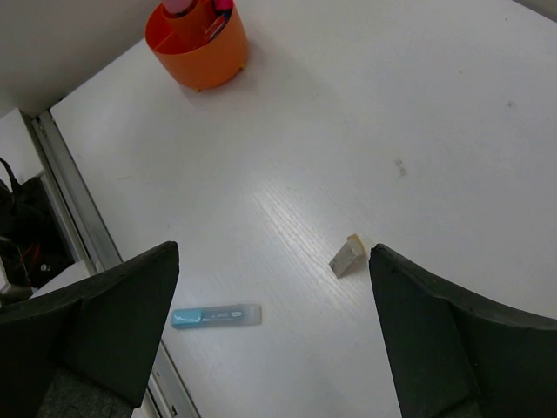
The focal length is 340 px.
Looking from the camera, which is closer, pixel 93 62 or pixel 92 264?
pixel 92 264

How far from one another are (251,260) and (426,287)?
372mm

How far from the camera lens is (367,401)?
363mm

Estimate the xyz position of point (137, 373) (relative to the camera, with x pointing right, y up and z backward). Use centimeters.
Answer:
(-4.8, -5.4, -10.9)

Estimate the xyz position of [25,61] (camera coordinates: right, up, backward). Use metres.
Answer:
(-0.489, 0.272, -0.634)

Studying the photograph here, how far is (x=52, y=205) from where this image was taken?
1.836 feet

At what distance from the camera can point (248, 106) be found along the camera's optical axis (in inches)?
21.65

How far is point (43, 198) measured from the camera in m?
0.564

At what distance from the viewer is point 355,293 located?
40.7cm

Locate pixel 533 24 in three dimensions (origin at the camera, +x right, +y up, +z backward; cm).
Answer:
(35.5, 26.0, -48.5)

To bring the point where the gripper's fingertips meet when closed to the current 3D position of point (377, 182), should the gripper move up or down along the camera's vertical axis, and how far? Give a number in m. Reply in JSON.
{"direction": "up", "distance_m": 0.051}

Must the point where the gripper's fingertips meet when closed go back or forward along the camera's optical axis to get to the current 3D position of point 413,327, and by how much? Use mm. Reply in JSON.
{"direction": "back", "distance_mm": 52}

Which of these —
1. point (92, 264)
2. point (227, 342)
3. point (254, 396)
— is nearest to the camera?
point (254, 396)

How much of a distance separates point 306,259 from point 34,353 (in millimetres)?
380

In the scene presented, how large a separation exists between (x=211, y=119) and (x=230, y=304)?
29.7 centimetres

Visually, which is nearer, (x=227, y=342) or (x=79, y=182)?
(x=227, y=342)

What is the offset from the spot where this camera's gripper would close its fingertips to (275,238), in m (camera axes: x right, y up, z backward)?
(-0.008, -0.023, -0.307)

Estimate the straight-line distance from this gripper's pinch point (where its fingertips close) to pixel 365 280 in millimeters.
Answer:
288

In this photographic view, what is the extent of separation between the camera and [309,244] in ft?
1.451

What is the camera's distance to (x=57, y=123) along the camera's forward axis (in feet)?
2.115

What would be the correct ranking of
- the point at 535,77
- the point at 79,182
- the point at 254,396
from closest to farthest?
the point at 254,396 < the point at 535,77 < the point at 79,182

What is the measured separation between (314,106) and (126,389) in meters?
0.475

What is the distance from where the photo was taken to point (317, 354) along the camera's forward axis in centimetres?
39.1

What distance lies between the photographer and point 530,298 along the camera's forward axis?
363mm

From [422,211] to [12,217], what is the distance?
1.827 ft

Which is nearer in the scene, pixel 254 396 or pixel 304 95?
pixel 254 396

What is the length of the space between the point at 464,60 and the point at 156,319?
53.9 centimetres
